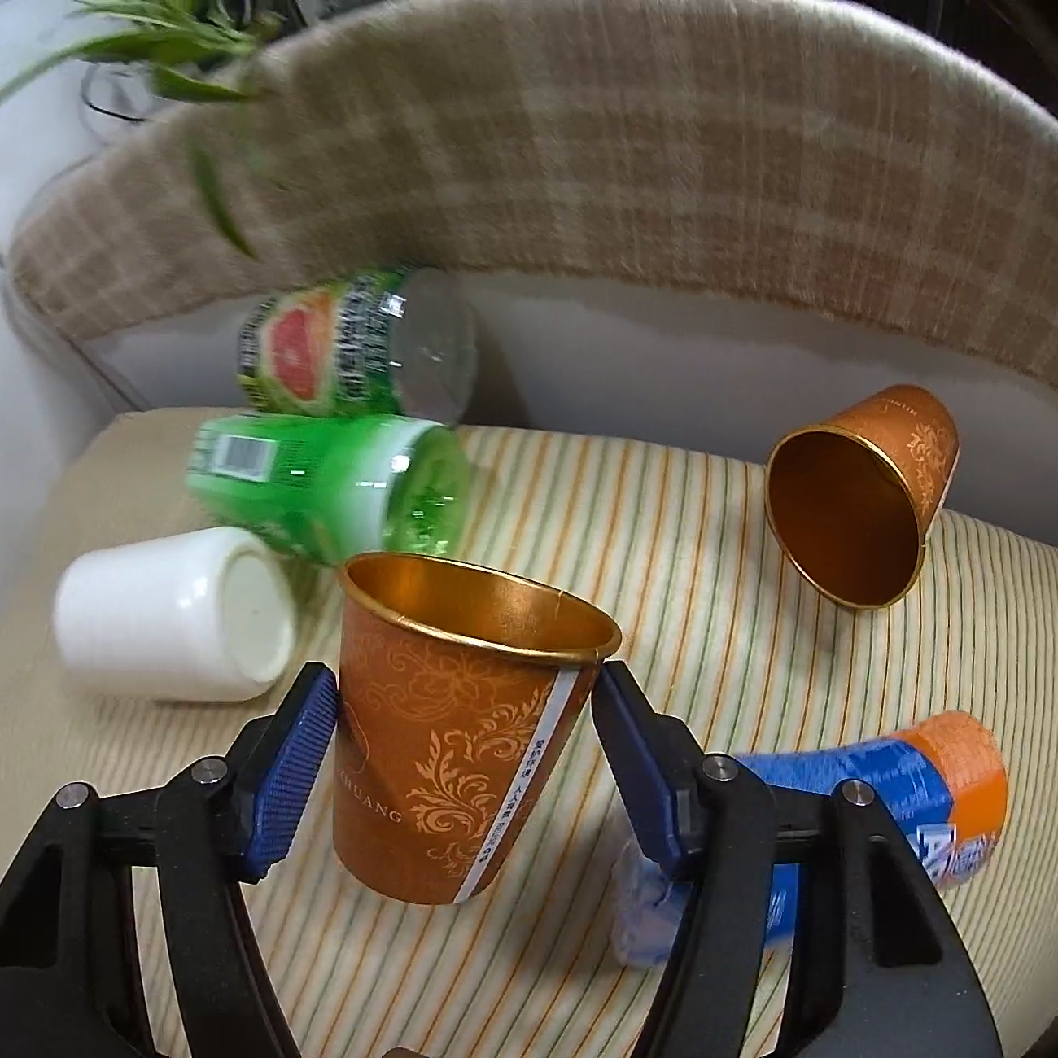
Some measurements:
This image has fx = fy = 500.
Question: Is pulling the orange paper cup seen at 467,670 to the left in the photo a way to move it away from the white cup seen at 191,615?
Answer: no

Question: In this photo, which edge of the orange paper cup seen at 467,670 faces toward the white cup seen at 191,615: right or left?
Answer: left

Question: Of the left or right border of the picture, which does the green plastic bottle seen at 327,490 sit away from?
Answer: right

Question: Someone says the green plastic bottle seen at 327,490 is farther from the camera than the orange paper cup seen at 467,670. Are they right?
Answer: yes

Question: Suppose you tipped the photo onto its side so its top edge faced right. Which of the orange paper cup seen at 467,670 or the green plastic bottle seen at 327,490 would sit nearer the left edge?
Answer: the orange paper cup

